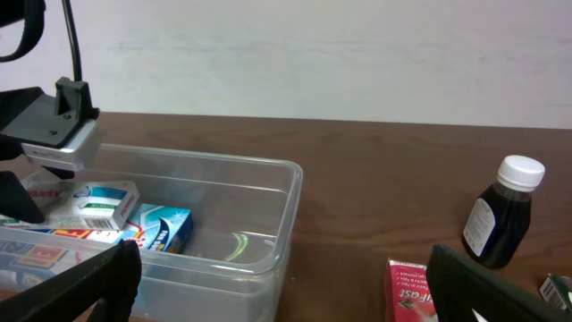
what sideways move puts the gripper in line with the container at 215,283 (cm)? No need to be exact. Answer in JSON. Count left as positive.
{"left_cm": 4}

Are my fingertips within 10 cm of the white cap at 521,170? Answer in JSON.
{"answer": false}

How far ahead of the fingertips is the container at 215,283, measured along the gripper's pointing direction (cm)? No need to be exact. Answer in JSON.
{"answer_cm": 7}

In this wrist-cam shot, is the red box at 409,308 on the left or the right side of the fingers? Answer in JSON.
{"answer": "right"}

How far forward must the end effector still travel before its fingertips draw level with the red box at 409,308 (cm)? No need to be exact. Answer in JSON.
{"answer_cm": 8}

